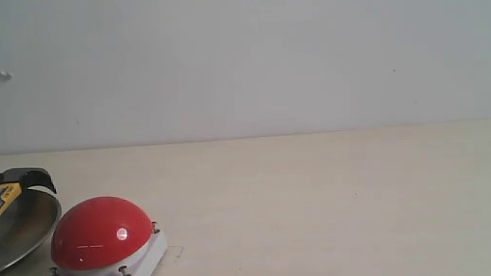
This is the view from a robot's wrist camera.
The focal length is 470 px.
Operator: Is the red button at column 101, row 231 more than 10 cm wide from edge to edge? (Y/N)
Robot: N
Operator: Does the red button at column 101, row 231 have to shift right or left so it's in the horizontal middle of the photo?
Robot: right
